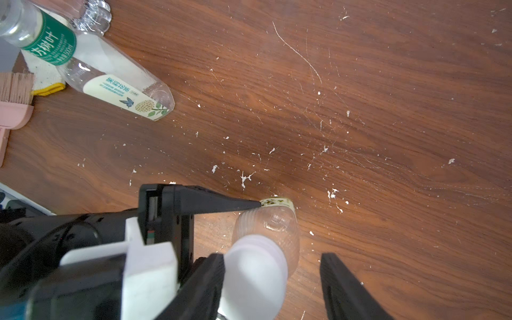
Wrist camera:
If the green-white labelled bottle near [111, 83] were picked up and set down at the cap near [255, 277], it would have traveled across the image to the right.
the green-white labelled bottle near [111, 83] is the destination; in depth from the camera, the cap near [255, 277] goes farther
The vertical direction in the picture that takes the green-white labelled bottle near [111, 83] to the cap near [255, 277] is down.
